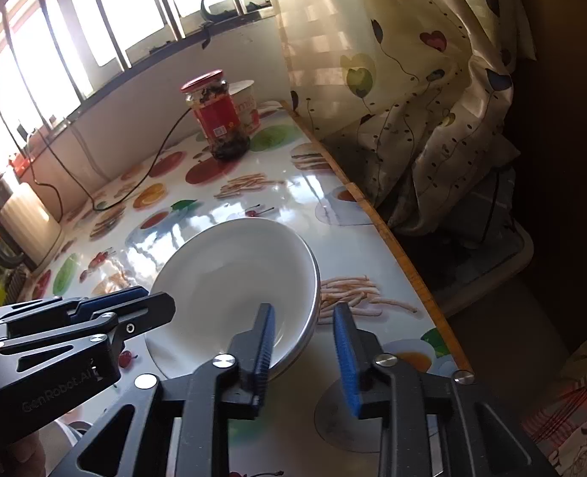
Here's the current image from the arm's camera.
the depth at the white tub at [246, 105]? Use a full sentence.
The estimated depth of the white tub at [246, 105] from the camera is 39.7 centimetres.
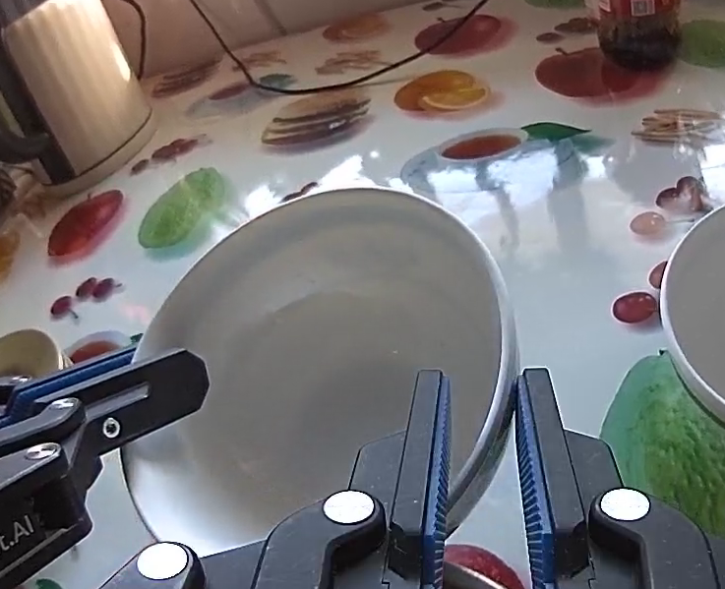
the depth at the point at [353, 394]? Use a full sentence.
The estimated depth of the point at [353, 394] from the camera is 16.6 centimetres.
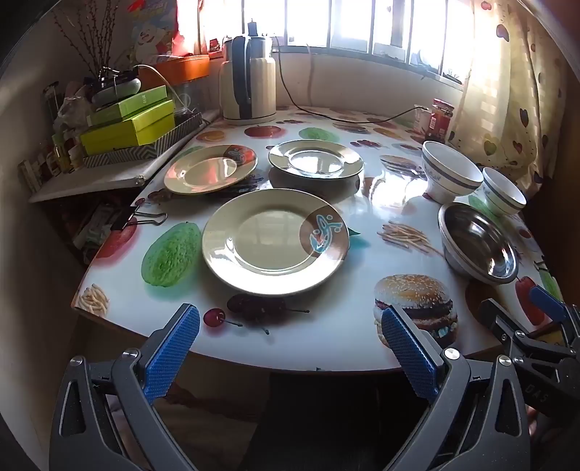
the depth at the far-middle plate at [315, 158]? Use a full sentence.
The estimated depth of the far-middle plate at [315, 158] from the camera is 34.3 centimetres.
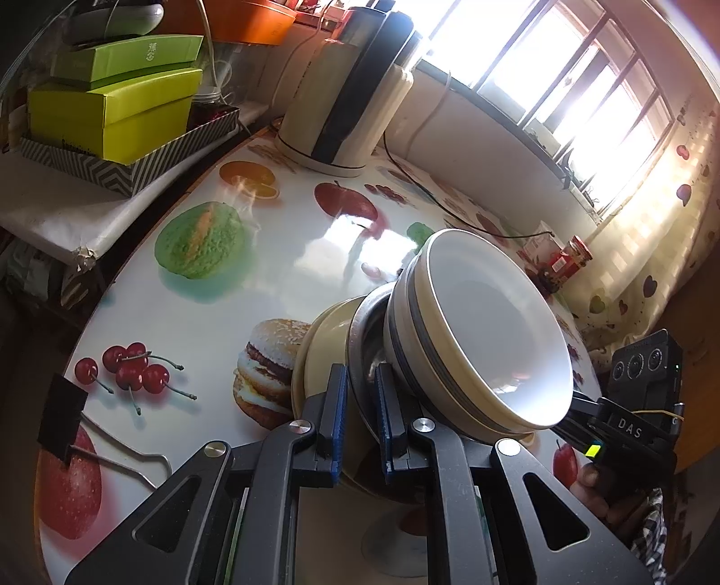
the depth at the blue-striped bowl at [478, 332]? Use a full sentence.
The estimated depth of the blue-striped bowl at [478, 332] from the camera is 15.3 centimetres.
